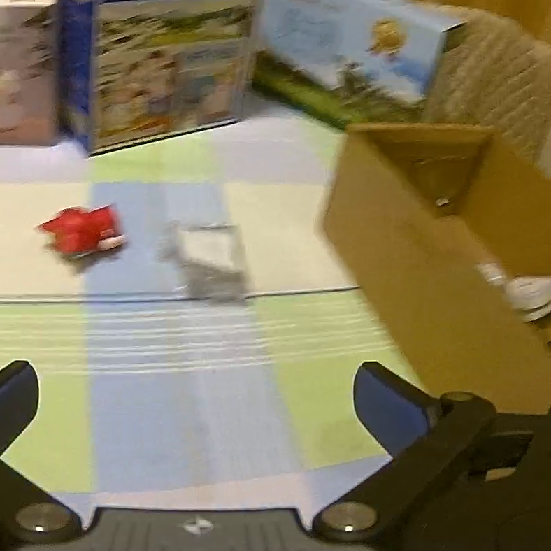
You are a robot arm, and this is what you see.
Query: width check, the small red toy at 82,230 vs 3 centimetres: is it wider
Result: yes
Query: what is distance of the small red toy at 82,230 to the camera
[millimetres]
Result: The depth is 446 millimetres.
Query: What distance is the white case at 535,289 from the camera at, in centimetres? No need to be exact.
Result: The camera is 43 centimetres from the white case at 535,289.
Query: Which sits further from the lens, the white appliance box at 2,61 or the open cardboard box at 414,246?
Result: The white appliance box, I'd say.
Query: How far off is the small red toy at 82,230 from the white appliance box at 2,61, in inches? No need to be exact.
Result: They're about 9 inches apart.
